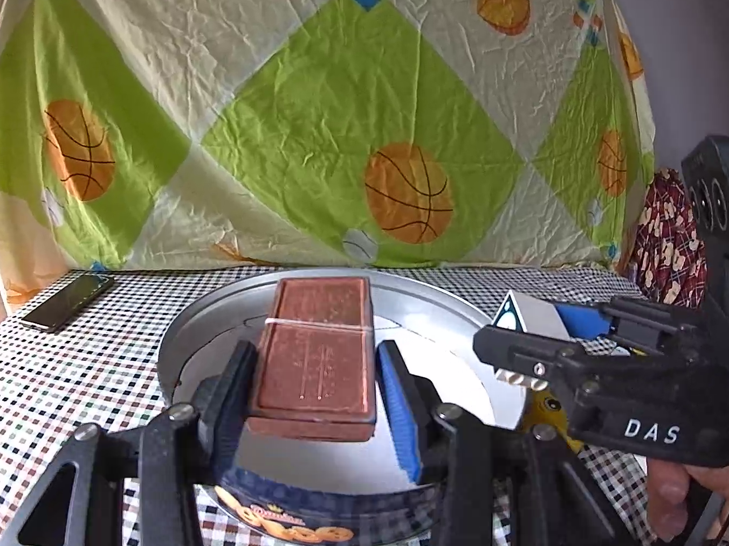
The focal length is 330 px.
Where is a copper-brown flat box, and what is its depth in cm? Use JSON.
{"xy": [317, 352], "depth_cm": 11.6}
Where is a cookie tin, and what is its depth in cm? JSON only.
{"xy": [304, 530], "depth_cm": 12.6}
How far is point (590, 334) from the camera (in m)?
0.130
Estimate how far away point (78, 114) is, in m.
0.362
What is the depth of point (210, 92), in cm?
39.3
